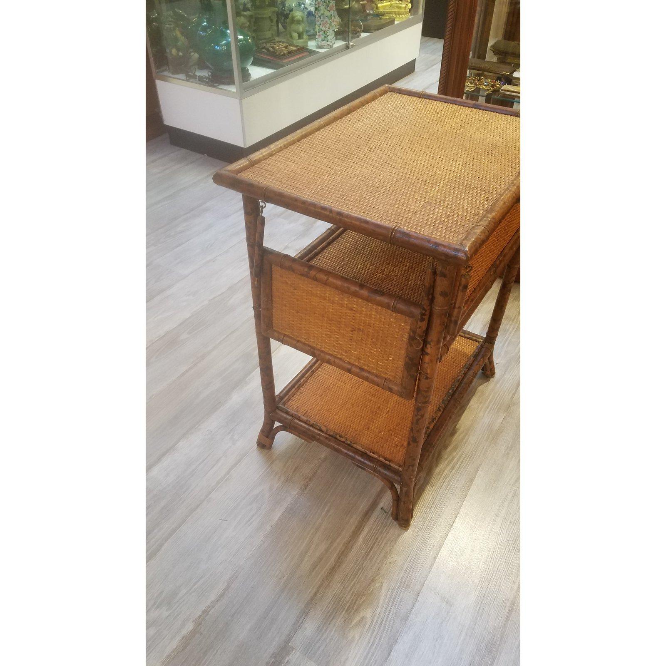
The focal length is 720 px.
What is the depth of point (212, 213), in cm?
270.4
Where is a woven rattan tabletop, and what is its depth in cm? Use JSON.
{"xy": [396, 171], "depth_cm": 131.5}
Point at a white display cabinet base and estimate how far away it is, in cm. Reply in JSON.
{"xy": [282, 98], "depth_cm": 304.2}
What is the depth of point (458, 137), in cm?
144.3
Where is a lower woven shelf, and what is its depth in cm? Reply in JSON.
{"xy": [372, 403], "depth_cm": 170.8}
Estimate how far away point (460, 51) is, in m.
2.102
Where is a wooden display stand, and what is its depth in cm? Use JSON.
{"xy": [383, 272], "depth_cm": 146.8}
